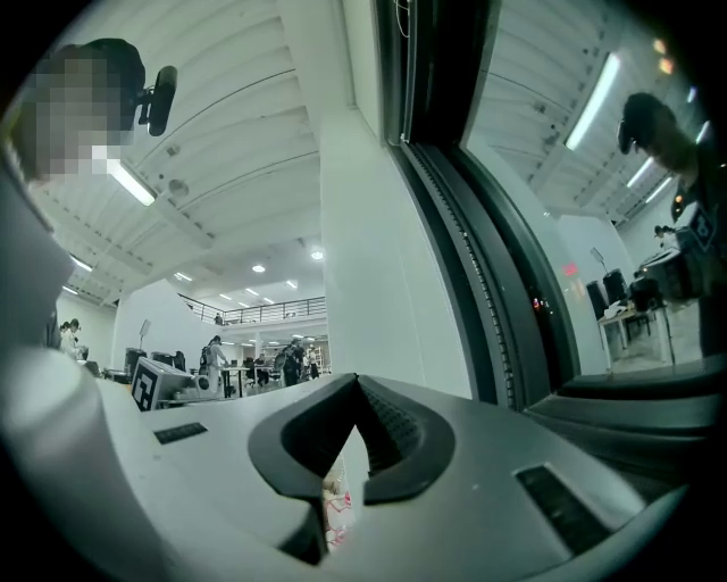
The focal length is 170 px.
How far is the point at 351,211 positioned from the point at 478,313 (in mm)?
359

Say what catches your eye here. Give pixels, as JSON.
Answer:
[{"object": "bead cord", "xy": [476, 266]}]

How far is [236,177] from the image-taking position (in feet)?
3.882

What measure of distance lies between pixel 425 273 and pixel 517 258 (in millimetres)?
193

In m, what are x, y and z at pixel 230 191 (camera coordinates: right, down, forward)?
(-1.248, -0.947, 1.285)

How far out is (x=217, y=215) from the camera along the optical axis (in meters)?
1.493

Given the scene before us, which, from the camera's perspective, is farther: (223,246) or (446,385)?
(223,246)

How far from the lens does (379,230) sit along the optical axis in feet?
1.241

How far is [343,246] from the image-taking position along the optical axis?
1.229 feet

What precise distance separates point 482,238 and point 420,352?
249 millimetres

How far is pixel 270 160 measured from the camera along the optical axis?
3.721ft

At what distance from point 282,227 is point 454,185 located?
72.05 inches

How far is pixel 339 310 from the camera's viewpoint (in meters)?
0.326

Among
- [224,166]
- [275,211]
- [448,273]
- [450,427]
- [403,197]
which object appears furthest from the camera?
[275,211]

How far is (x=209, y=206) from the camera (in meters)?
1.356

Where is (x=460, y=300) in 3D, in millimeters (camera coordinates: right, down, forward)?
(186, 20, 289)

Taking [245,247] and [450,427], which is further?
[245,247]

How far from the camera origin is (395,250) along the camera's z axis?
0.357 meters
